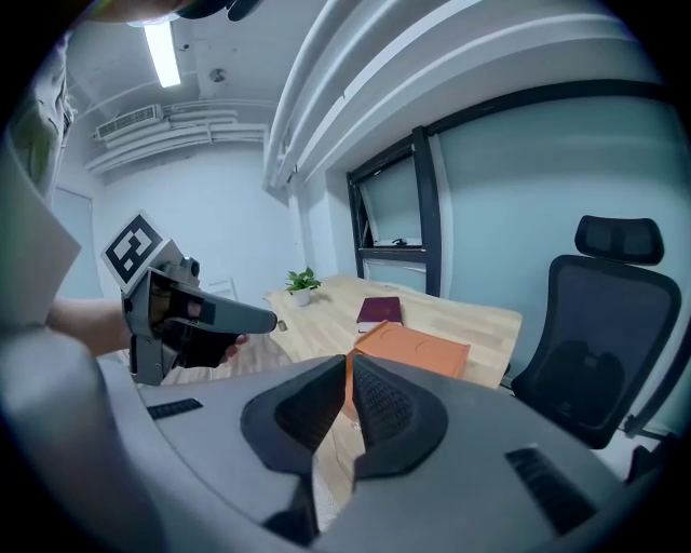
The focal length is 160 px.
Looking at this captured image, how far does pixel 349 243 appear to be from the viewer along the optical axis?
1777mm

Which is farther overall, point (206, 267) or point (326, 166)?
point (206, 267)

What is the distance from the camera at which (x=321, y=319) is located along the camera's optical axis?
27.92 inches

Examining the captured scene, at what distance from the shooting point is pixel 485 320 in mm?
488

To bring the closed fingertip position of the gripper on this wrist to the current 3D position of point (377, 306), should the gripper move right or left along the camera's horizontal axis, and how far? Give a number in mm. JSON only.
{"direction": "right", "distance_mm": 134}

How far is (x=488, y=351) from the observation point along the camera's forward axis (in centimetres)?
34.9

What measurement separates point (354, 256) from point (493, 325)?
1.508m

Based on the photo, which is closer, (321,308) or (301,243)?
(321,308)

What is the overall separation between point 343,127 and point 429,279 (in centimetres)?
137.3

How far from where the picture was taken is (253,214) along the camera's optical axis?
2173 mm

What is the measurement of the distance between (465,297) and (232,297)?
2792 millimetres

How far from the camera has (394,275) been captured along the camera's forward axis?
1518 millimetres

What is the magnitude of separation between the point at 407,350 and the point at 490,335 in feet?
1.070

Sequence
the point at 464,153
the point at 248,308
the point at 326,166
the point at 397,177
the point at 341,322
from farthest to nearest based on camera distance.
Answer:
the point at 326,166 > the point at 397,177 > the point at 464,153 > the point at 341,322 > the point at 248,308

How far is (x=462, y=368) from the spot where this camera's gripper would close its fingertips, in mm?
354

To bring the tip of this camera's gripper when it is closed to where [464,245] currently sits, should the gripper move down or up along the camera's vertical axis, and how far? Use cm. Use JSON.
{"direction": "up", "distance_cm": 24.3}

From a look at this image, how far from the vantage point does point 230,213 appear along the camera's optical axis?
6.567 feet

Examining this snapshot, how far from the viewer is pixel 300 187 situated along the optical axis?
80.99 inches

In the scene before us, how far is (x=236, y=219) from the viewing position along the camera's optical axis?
81.16 inches

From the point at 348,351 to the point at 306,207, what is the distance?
2.119 meters

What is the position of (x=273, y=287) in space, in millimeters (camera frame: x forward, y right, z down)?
(2467, -1165, 203)

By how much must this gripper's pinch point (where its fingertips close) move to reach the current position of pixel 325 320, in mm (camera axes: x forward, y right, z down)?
(592, -87, 145)

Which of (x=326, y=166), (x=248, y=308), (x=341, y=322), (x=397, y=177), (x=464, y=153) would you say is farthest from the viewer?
(x=326, y=166)

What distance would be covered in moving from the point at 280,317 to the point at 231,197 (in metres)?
2.254

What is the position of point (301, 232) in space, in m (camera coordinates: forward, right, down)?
(2.162, -0.620, -0.583)

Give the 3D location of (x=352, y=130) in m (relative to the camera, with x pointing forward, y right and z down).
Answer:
(1.029, 0.044, -1.135)
